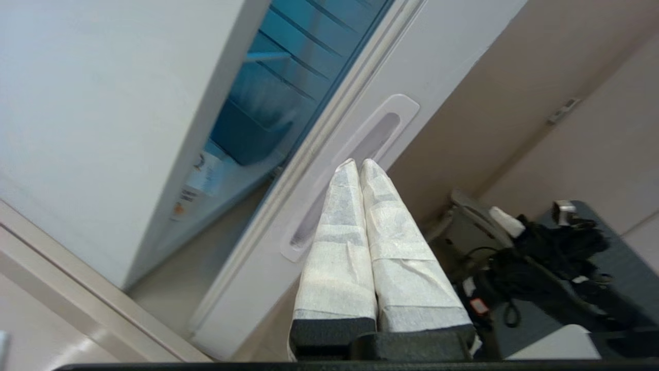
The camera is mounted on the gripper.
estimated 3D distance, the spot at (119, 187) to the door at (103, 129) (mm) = 45
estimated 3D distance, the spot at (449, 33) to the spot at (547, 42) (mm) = 1622
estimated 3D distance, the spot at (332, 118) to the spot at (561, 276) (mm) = 697
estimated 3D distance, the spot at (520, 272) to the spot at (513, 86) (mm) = 1149
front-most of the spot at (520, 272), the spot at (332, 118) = spot at (332, 118)
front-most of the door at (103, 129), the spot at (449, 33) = spot at (449, 33)
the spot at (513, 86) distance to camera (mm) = 1535
